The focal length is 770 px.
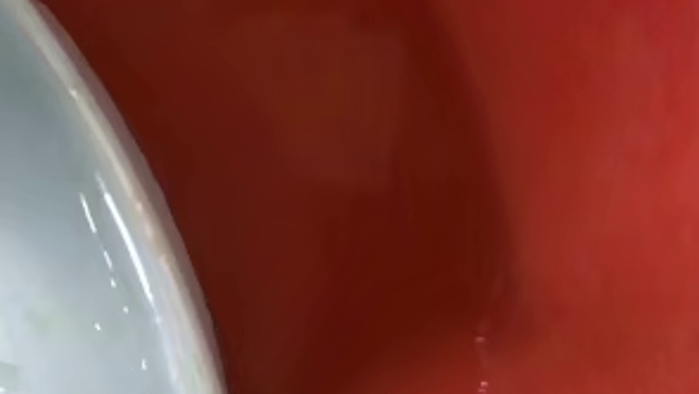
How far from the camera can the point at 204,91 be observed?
8.9 cm

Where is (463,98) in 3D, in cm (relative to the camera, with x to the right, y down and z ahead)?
(1.2, -1.1, 8.6)

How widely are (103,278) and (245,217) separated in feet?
0.066

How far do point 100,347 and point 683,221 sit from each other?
69mm

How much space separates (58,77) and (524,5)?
0.174ft

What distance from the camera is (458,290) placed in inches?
3.58

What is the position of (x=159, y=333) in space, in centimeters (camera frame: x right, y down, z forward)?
(-2.4, 1.7, 9.4)

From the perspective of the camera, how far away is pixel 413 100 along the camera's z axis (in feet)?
0.284

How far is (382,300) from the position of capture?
0.302ft

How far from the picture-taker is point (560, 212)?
0.287ft

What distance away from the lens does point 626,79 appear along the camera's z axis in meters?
0.084

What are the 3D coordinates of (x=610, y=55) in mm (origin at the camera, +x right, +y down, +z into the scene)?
(26, -14, 83)

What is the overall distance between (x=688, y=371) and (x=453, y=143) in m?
0.036

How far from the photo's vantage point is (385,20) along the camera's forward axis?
0.279 feet

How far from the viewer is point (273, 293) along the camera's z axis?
9.1 cm

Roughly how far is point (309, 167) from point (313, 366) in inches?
0.96

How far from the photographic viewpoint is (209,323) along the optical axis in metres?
0.094

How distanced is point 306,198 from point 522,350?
3.0 cm
